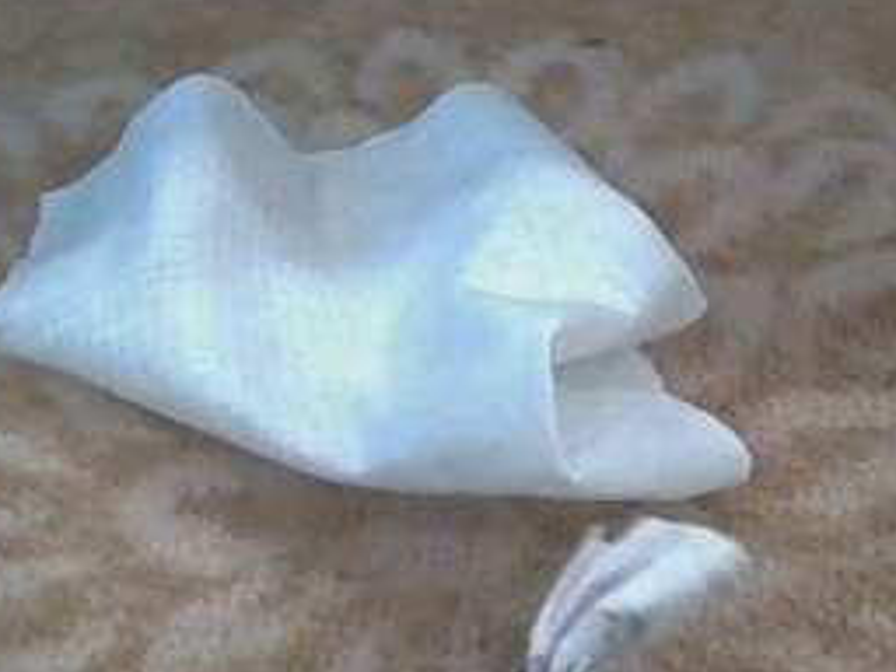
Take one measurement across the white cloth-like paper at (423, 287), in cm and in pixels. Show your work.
Real size ≈ 15.4 cm
Endpoints: (13, 273), (702, 297)
Apparent size = √((702 − 13)² + (297 − 273)²) = 689 px
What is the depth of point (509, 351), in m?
0.258
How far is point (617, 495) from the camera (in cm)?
24.9
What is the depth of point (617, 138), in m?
0.377
